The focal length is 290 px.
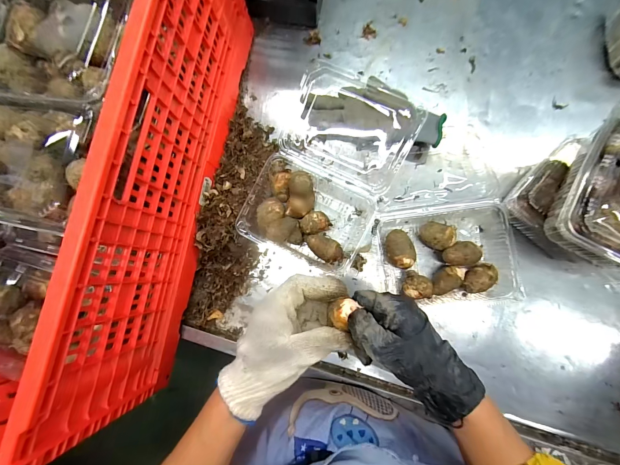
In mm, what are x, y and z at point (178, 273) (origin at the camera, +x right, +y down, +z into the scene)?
(-187, 59, 407)

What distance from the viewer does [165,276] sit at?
1.280 ft

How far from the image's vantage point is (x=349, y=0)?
504 mm

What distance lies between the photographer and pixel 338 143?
18.75 inches

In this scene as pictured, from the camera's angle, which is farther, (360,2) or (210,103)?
(360,2)

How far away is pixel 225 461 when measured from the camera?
0.824 ft

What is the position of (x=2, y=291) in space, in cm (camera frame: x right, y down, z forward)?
(-35.1, 6.7, 31.7)

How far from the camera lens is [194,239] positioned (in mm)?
423

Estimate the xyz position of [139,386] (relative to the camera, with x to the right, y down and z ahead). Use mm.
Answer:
(-222, 200, 366)

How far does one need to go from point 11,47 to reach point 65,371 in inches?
13.09

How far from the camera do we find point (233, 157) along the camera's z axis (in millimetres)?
457

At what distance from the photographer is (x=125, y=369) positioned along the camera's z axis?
1.096 feet

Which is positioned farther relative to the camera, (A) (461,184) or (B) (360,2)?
(B) (360,2)

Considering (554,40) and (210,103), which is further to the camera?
(554,40)

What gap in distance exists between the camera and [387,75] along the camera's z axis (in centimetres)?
48.3

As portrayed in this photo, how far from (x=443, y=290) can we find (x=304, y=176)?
0.824 feet

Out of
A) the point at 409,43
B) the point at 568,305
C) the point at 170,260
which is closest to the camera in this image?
the point at 170,260

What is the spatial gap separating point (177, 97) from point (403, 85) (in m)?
0.344

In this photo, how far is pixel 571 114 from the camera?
0.457m

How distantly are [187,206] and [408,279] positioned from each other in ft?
1.078

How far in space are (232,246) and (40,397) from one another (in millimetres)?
271

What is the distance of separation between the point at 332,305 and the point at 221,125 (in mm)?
340

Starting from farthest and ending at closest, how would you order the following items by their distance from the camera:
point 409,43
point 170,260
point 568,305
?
point 409,43 → point 568,305 → point 170,260
